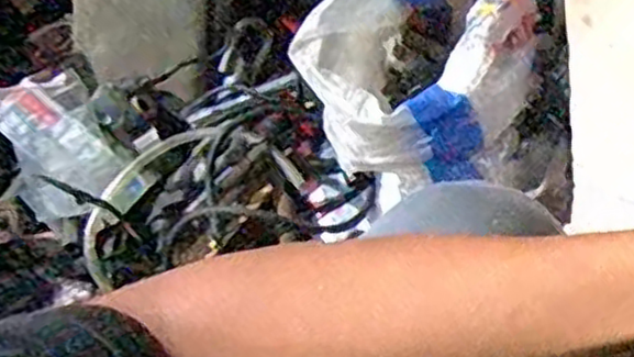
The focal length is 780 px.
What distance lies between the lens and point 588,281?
0.275 meters

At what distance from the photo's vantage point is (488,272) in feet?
0.966

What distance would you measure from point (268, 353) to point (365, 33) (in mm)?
490

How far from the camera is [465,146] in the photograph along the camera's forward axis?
0.741 metres

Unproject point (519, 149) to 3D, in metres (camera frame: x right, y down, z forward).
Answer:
(0.200, -0.028, 0.759)

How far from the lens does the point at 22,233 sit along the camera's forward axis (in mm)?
835

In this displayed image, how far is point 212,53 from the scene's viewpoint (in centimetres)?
84.3

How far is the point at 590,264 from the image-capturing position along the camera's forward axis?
276 millimetres

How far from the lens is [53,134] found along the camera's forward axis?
2.636 ft

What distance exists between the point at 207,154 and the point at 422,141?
220 millimetres

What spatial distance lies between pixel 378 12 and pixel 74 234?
364mm

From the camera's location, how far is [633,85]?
0.581m

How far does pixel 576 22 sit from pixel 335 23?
9.09 inches

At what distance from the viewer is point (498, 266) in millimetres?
294

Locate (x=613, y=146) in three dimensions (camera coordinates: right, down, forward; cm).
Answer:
(23.3, -2.4, 59.0)

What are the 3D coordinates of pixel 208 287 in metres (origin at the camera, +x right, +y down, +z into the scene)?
(-0.043, 0.045, 0.349)
